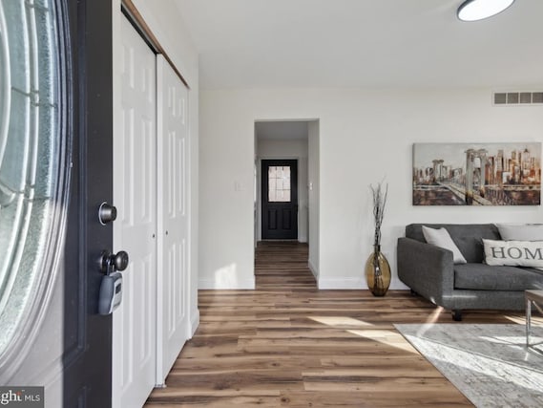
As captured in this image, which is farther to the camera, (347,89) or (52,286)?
(347,89)

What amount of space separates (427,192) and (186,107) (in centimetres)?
284

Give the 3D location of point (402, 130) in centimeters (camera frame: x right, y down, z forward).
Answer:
(158, -89, 359)

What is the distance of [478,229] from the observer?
3.26m

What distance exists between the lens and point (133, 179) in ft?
4.67

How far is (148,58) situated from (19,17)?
120cm

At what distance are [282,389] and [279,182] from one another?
5961mm

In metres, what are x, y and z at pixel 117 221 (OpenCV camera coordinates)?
(-0.57, 0.06, 1.16)

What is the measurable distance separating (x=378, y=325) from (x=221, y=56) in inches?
110

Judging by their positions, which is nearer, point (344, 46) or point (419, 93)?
point (344, 46)

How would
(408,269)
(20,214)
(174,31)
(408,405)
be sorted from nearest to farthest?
(20,214) < (408,405) < (174,31) < (408,269)

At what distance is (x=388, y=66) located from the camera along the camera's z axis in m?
3.00

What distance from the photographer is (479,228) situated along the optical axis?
326cm

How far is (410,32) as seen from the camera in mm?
2375

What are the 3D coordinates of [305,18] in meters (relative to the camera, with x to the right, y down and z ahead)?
(0.25, -1.36, 2.22)

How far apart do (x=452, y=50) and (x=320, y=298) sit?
2.72m

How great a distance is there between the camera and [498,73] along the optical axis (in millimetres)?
3112

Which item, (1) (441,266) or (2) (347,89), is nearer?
(1) (441,266)

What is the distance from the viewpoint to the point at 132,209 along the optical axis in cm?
142

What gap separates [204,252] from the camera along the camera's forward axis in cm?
370

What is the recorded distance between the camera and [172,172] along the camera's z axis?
197 centimetres

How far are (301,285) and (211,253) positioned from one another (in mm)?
1178

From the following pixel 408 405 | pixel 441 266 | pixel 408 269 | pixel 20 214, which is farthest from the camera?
pixel 408 269
